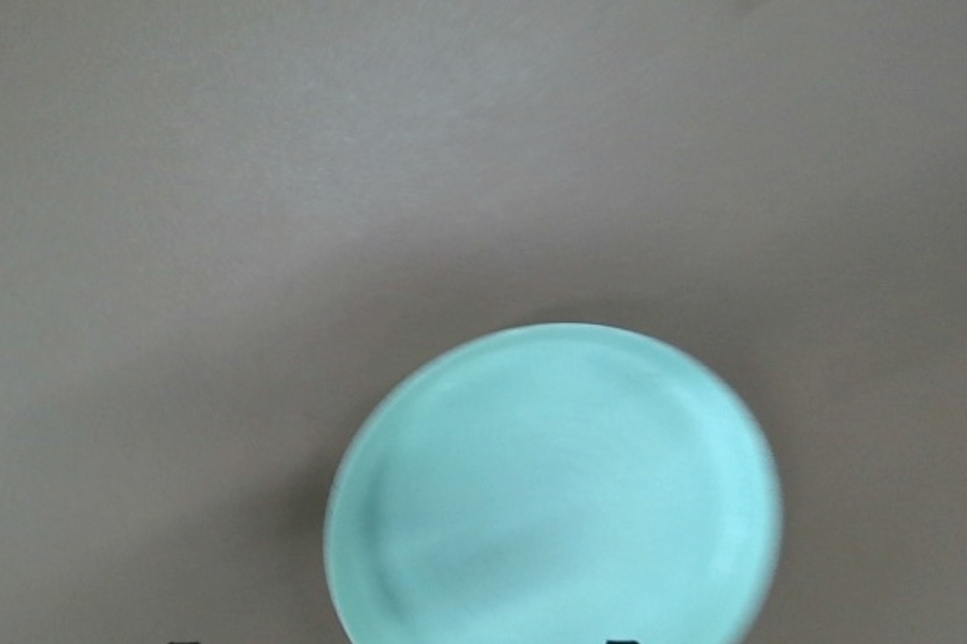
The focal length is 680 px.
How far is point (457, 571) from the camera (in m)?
0.303
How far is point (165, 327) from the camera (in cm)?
26.7
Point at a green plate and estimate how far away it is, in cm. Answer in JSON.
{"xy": [551, 530], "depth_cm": 30.1}
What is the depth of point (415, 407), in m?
0.280
